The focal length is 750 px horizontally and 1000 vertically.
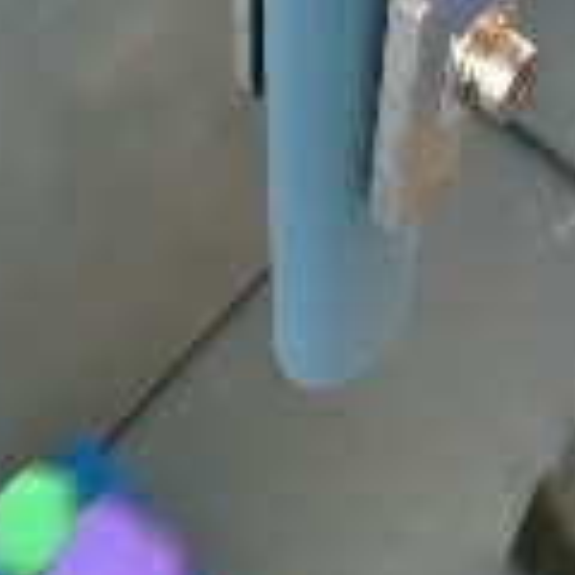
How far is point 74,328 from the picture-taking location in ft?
1.464

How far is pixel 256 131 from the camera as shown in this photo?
20.07 inches

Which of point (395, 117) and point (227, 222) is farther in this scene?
point (227, 222)

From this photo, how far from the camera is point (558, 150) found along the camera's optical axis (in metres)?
0.558

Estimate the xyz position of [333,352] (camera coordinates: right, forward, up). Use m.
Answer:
(0.011, 0.184, -0.012)

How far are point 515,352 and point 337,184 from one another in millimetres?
377

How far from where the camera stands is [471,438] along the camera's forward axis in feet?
1.515

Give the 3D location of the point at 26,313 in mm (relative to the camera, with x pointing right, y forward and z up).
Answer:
(-150, 431, -11)

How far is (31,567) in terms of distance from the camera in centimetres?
32.3

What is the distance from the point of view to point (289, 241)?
161 millimetres

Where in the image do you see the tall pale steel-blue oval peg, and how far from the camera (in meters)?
[347,107], 0.130 meters

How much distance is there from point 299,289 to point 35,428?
0.311 metres

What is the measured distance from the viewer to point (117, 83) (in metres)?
0.457

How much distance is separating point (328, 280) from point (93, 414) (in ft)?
1.056

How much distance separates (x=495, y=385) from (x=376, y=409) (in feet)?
0.258

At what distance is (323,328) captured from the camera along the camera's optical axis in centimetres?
17.6

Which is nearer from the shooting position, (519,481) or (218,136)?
(519,481)

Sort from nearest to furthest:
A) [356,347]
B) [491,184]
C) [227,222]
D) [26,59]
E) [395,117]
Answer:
1. [395,117]
2. [356,347]
3. [26,59]
4. [227,222]
5. [491,184]
